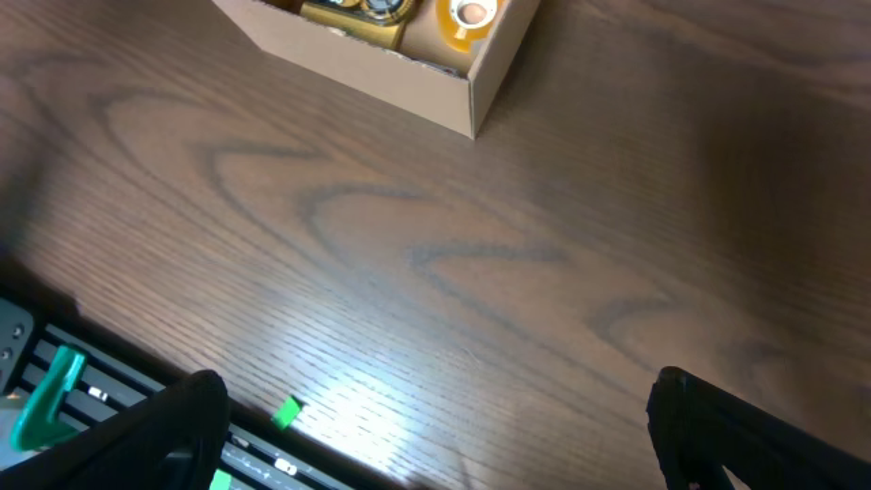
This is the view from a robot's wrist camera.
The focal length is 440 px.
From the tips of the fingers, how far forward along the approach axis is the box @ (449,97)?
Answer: 21.0cm
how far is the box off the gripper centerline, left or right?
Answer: right by 1.0cm
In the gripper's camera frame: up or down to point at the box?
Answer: up
